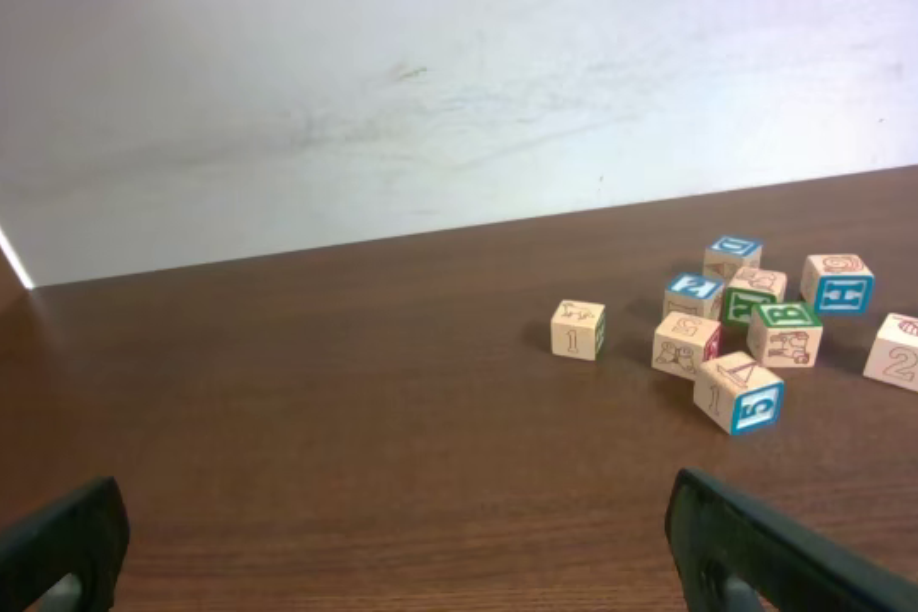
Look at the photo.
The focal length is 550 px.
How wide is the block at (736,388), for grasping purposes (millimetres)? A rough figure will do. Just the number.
49
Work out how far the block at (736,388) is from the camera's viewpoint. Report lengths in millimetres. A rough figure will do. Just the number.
297
